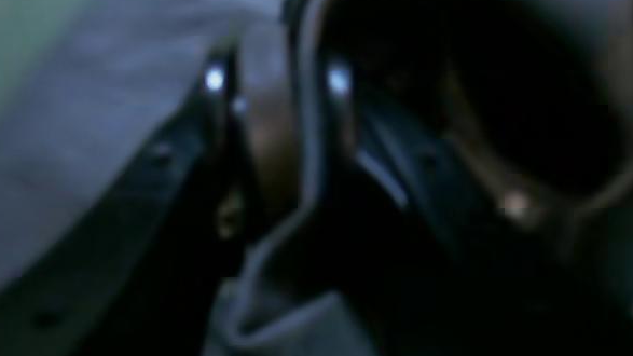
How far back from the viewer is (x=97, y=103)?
24.6 cm

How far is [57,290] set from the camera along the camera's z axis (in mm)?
61

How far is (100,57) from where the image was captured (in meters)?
0.25

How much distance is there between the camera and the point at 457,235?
0.233 feet

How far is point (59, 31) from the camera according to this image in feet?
0.84

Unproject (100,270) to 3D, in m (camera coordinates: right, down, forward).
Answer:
(-0.023, 0.010, 0.064)

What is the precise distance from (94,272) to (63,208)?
0.636 ft

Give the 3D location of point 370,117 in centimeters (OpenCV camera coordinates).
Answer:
(0.8, -1.0, 9.3)

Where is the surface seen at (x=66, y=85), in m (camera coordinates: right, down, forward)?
(-0.109, -0.040, 0.251)

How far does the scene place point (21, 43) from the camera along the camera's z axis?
260mm

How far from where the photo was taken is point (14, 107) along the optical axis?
255 millimetres

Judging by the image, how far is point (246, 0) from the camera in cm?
24.2

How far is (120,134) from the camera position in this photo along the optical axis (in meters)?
0.24
